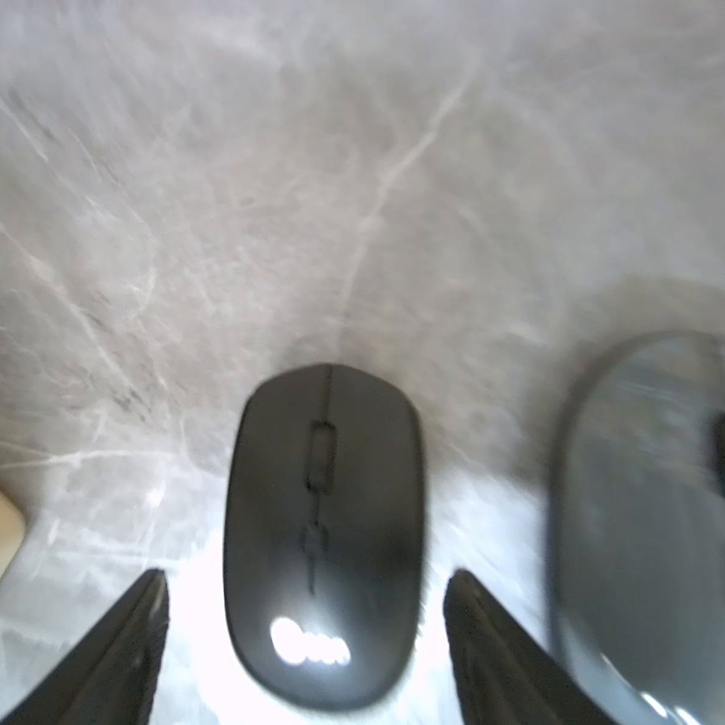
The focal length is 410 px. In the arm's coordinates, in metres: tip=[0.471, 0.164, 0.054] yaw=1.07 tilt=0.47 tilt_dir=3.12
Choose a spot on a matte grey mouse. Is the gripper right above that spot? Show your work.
Matte grey mouse: pixel (322, 533)
Going straight down, the gripper lands at: (317, 564)
Gap right in the picture ≈ 0.001 m
Gap up in the picture ≈ 0.007 m
Picture right, in the arm's axes = (cos(yaw), sin(yaw)) = (cos(1.07), sin(1.07)) = (0.480, 0.877)
Picture up, in the arm's axes = (-sin(yaw), cos(yaw)) = (-0.877, 0.480)
Move = gap right × picture right + gap up × picture up = 0.001 × (0.480, 0.877) + 0.007 × (-0.877, 0.480) = (-0.006, 0.004) m
New position = tip + move = (0.471, 0.164) + (-0.006, 0.004) = (0.465, 0.168) m
Length of the move = √((-0.006)² + 0.004²) = 0.007 m
Lined up (within 0.02 m)? 0.007 < 0.02, so yes
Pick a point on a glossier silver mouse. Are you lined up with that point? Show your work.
Glossier silver mouse: pixel (706, 533)
Going straight down, the gripper lands at: (317, 564)
Gap right in the picture ≈ 0.085 m
Gap up in the picture ≈ 0.018 m
Picture right, in the arm's axes = (cos(yaw), sin(yaw)) = (cos(1.07), sin(1.07)) = (0.480, 0.877)
Picture up, in the arm's axes = (-sin(yaw), cos(yaw)) = (-0.877, 0.480)
Move = gap right × picture right + gap up × picture up = 0.085 × (0.480, 0.877) + 0.018 × (-0.877, 0.480) = (0.025, 0.083) m
New position = tip + move = (0.471, 0.164) + (0.025, 0.083) = (0.496, 0.247) m
Length of the move = √(0.025² + 0.083²) = 0.087 m
Lined up (within 0.02 m)? 0.087 ≥ 0.02, so no
